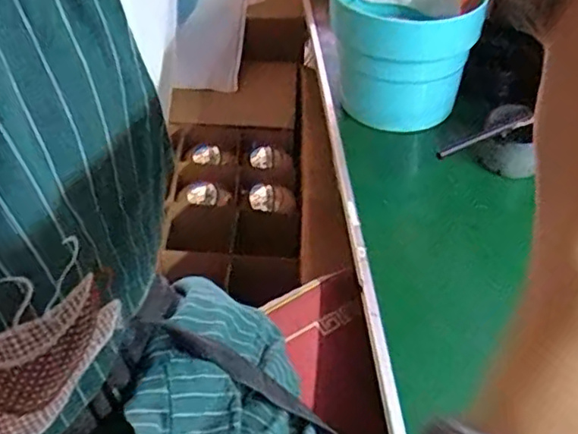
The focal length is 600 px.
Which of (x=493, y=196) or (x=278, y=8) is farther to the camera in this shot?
(x=278, y=8)

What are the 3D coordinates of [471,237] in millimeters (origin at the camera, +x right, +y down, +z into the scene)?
(236, 27, 765)

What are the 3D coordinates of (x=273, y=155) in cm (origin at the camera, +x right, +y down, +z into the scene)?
(-2.8, -11.5, 112.7)

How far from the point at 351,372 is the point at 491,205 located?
0.926 ft

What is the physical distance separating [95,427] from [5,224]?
0.178 meters

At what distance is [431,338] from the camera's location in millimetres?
846

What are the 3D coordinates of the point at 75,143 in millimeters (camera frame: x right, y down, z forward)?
(-72, -25, 208)

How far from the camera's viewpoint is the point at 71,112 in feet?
0.662

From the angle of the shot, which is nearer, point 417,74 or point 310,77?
point 417,74

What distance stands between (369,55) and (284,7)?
570 mm

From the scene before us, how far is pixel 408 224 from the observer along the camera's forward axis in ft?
2.782

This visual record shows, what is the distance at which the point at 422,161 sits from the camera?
0.805m

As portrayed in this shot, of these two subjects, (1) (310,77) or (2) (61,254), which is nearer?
(2) (61,254)

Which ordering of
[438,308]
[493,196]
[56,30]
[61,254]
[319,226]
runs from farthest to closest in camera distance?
1. [319,226]
2. [438,308]
3. [493,196]
4. [61,254]
5. [56,30]

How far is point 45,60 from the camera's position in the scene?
187mm

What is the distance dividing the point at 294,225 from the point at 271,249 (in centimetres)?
7.0

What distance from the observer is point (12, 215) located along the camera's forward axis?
0.200 meters

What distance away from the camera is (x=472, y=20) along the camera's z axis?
68.6 cm

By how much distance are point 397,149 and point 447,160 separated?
0.088m

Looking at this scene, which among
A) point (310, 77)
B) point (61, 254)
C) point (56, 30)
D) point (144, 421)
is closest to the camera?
point (56, 30)

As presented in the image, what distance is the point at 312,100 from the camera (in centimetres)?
109.7

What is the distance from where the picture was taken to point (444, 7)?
74.8 cm

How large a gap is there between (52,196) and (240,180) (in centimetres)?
84.9
